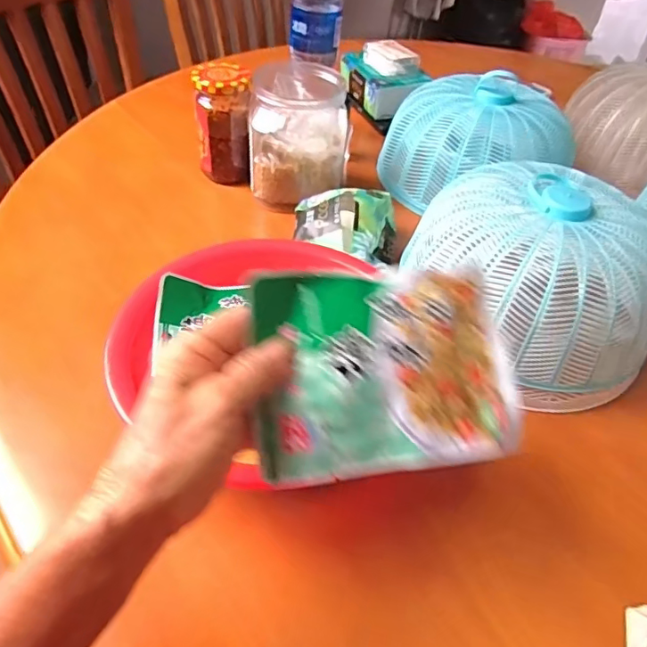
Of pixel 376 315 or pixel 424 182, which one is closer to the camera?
pixel 376 315

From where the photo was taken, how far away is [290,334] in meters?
0.29

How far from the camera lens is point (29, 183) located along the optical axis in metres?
0.64

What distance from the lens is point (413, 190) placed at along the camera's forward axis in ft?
2.14

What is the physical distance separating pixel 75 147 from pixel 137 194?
14.3 centimetres

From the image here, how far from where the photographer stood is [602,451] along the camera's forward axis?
43.8 cm

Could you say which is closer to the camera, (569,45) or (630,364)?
(630,364)

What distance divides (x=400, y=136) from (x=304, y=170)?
0.14 m

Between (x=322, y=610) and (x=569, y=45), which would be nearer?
(x=322, y=610)

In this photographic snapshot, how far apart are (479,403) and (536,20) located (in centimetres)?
255.6

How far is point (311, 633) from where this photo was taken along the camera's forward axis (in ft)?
1.08

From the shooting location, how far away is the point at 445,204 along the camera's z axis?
0.51 m

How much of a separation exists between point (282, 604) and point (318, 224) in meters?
0.34

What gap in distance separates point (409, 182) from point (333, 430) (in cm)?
44.5

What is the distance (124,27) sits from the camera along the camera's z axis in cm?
103.2

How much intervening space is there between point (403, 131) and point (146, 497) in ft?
1.82

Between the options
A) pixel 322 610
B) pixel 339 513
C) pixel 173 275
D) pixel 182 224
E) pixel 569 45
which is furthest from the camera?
pixel 569 45

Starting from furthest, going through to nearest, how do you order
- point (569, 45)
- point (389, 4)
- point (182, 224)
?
point (389, 4)
point (569, 45)
point (182, 224)

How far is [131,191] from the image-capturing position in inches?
25.67

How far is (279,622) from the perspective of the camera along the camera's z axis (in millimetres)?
331

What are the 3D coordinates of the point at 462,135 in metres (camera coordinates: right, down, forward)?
(0.156, -0.212, 0.612)

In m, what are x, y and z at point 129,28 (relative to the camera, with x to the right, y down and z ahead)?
(-0.369, -0.560, 1.041)

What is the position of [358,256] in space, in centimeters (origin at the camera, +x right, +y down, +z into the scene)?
(3.3, -6.2, 50.2)
